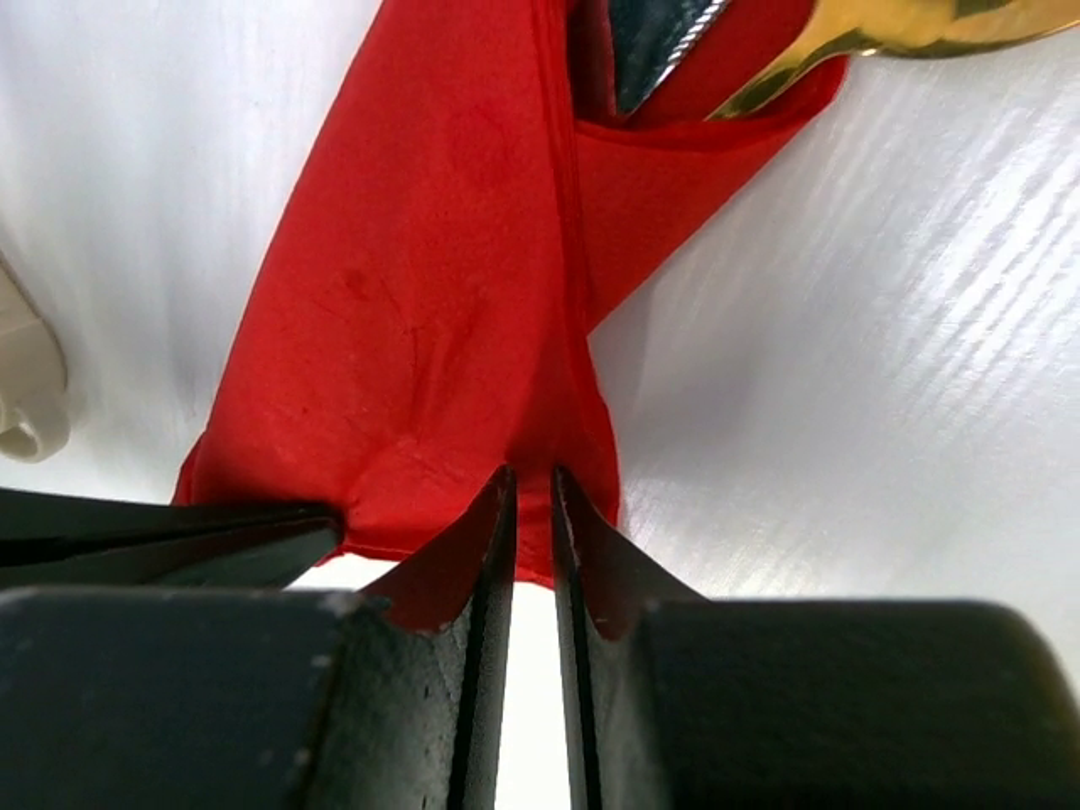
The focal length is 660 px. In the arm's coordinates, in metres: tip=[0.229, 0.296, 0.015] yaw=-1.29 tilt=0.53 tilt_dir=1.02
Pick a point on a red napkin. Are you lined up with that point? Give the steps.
Red napkin: at (422, 338)
Where the gripper would land: (530, 484)
Offset right in the image ~ -0.019 m
Offset up in the image ~ 0.036 m
Image right, in the arm's axes = (cos(yaw), sin(yaw)) = (cos(-1.29), sin(-1.29)) = (0.277, -0.961)
Image up, in the arm's axes = (-sin(yaw), cos(yaw)) = (0.961, 0.277)
Move = offset right * image right + offset up * image up = -0.019 * (0.277, -0.961) + 0.036 * (0.961, 0.277) = (0.029, 0.028) m
Goal = tip + move = (0.229, 0.296) + (0.029, 0.028) = (0.258, 0.324) m
Length of the move = sqrt(0.029**2 + 0.028**2) = 0.040 m
Lined up (within 0.02 m)? 0.040 >= 0.02, so no
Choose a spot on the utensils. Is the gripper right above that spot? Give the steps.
Utensils: at (878, 31)
Where the gripper would land: (530, 484)
Offset right in the image ~ 0.052 m
Offset up in the image ~ 0.089 m
Image right, in the arm's axes = (cos(yaw), sin(yaw)) = (cos(-1.29), sin(-1.29)) = (0.277, -0.961)
Image up, in the arm's axes = (-sin(yaw), cos(yaw)) = (0.961, 0.277)
Move = offset right * image right + offset up * image up = 0.052 * (0.277, -0.961) + 0.089 * (0.961, 0.277) = (0.100, -0.025) m
Goal = tip + move = (0.229, 0.296) + (0.100, -0.025) = (0.329, 0.271) m
Length of the move = sqrt(0.100**2 + (-0.025)**2) = 0.103 m
Lined up (within 0.02 m)? 0.103 >= 0.02, so no
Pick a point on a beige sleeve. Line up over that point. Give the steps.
Beige sleeve: at (24, 397)
Where the gripper would land: (530, 484)
Offset right in the image ~ -0.152 m
Offset up in the image ~ -0.002 m
Image right, in the arm's axes = (cos(yaw), sin(yaw)) = (cos(-1.29), sin(-1.29)) = (0.277, -0.961)
Image up, in the arm's axes = (-sin(yaw), cos(yaw)) = (0.961, 0.277)
Move = offset right * image right + offset up * image up = -0.152 * (0.277, -0.961) + (-0.002) * (0.961, 0.277) = (-0.044, 0.146) m
Goal = tip + move = (0.229, 0.296) + (-0.044, 0.146) = (0.185, 0.442) m
Length of the move = sqrt((-0.044)**2 + 0.146**2) = 0.152 m
Lined up already (within 0.02 m)? 0.152 >= 0.02, so no
